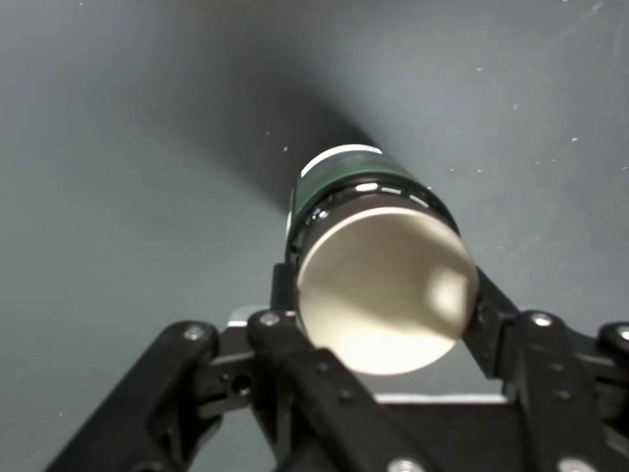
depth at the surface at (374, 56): 10.2 inches.
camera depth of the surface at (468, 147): 11.0 inches.
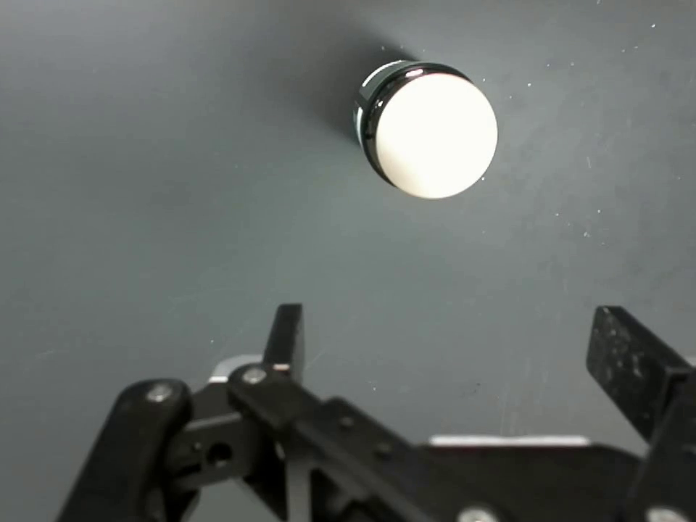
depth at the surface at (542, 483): 3.4 inches.
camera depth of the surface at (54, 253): 14.7 inches.
